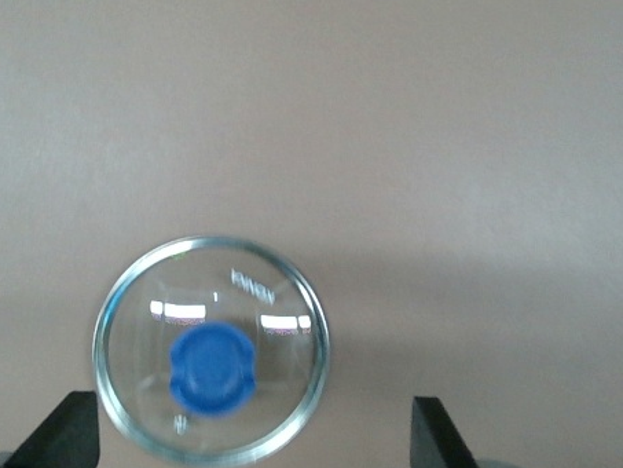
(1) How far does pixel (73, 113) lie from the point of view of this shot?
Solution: ~37.5 centimeters
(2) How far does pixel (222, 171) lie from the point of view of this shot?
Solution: ~39.4 centimeters
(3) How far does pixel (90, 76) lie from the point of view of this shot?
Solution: ~37.6 centimeters
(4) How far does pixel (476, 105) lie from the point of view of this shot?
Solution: ~42.5 centimeters
